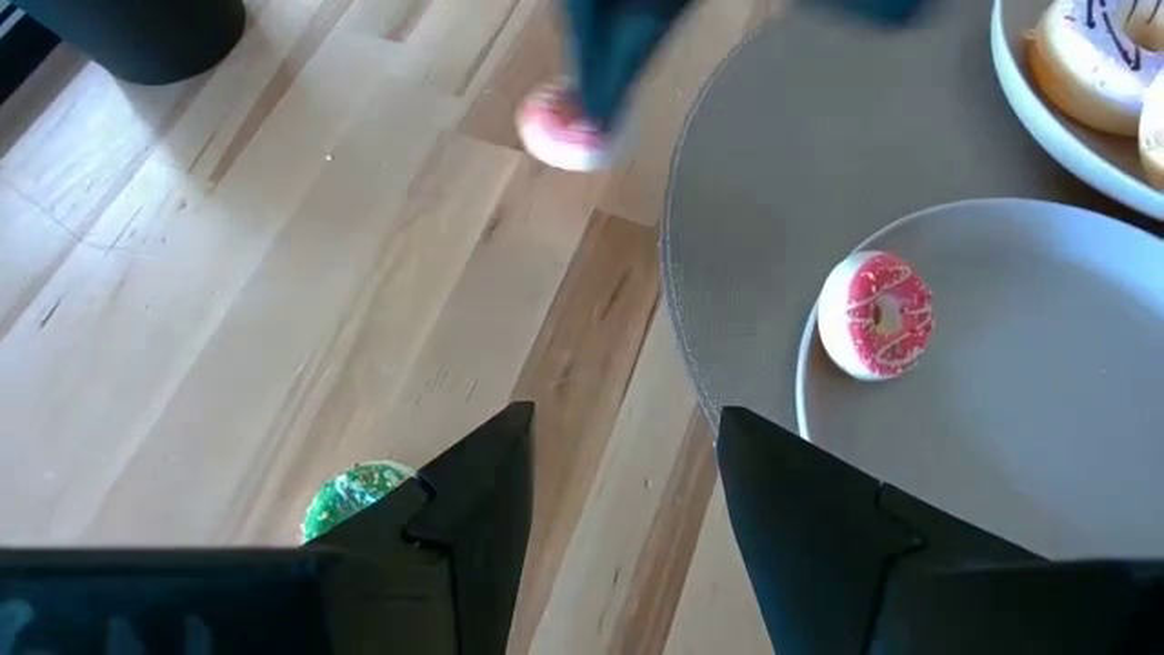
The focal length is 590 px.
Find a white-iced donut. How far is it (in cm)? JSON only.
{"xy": [1093, 70], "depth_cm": 26.3}
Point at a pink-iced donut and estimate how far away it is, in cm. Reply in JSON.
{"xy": [875, 306], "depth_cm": 22.8}
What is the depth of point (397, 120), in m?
0.311
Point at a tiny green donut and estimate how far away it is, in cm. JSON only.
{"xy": [361, 484], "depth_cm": 22.2}
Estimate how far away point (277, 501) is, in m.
0.242
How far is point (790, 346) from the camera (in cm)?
25.5
